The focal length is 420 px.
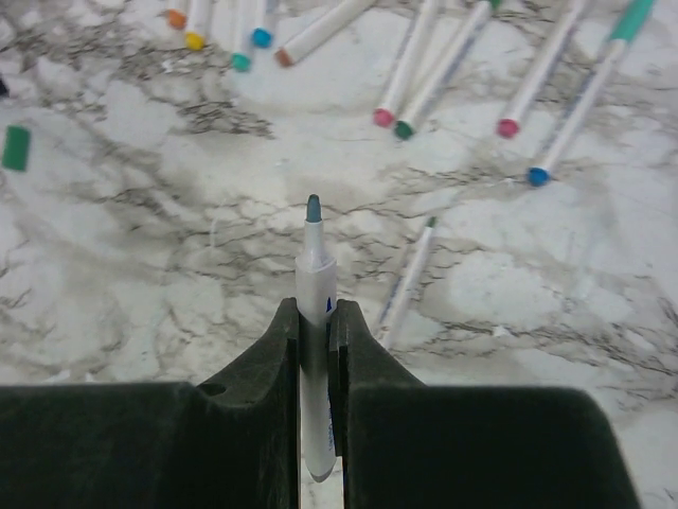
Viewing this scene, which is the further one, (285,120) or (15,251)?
(15,251)

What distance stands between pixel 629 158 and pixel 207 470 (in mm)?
289

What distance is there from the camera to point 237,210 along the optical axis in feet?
0.903

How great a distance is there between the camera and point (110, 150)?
287 mm

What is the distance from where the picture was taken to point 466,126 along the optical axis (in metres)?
0.257

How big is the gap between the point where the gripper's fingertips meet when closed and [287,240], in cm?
12.8

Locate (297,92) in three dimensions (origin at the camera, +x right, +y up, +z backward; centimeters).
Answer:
(-2.8, 10.6, -27.1)

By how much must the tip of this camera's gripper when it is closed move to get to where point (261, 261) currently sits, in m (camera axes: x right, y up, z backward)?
(-0.045, 0.015, -0.124)

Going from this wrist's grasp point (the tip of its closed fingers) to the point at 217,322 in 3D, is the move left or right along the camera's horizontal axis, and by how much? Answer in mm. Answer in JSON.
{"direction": "left", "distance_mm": 75}

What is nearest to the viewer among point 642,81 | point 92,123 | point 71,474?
point 71,474

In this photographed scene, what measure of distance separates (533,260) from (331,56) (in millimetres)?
181

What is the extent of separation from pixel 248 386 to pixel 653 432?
0.894 feet

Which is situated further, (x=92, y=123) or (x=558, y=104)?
(x=92, y=123)

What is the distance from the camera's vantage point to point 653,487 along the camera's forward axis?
0.793ft

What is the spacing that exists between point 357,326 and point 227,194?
190mm

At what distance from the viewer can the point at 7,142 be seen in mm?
289

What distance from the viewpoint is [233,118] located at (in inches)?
10.88

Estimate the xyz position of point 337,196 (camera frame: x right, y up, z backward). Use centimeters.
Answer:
(-0.2, 3.8, -26.7)

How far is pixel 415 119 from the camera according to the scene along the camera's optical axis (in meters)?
0.251

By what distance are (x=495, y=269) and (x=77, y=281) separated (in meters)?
0.281

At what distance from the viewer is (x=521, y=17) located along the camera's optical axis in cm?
25.3

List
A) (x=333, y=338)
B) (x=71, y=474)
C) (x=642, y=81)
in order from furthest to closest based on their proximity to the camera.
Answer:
(x=642, y=81), (x=333, y=338), (x=71, y=474)

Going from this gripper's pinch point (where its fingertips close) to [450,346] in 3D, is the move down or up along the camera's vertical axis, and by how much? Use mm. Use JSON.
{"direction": "down", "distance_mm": 37}

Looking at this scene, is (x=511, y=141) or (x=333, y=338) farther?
(x=511, y=141)

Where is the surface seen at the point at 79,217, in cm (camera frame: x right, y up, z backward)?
(-18.3, 2.7, -29.0)

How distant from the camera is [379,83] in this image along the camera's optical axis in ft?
0.867

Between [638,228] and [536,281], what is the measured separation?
0.066 m
